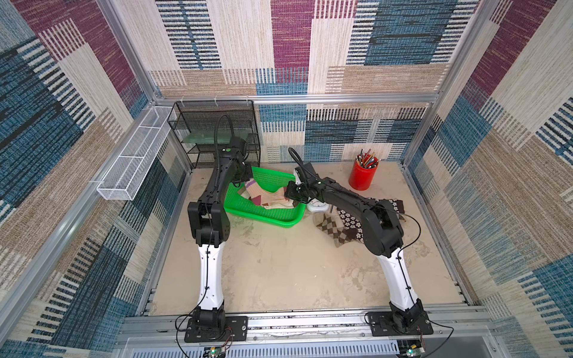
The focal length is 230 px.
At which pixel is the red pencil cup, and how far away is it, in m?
(362, 172), 1.010 m
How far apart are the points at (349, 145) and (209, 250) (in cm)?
87.1
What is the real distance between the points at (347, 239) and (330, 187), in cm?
33.7
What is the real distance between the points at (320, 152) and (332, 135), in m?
0.12
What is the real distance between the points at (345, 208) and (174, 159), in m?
0.89
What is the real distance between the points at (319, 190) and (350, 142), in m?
0.55
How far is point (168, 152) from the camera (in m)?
1.08
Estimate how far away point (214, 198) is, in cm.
62.1
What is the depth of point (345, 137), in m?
1.15
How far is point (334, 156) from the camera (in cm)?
124.4
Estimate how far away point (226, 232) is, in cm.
64.8
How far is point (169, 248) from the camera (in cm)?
93.8
